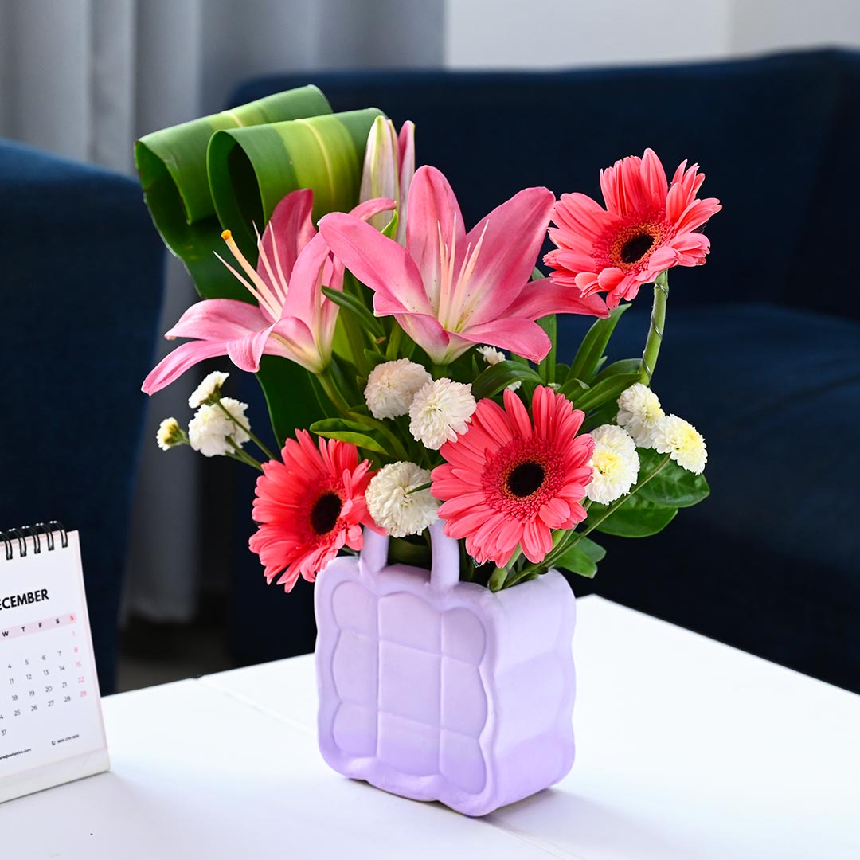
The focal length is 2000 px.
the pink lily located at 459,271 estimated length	0.170 meters
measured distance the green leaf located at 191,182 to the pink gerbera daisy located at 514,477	0.270 meters
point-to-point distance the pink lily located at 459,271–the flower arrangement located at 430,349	0.047 meters
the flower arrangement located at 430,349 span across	0.343 meters
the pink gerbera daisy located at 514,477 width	0.100 meters
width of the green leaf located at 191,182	0.097 meters
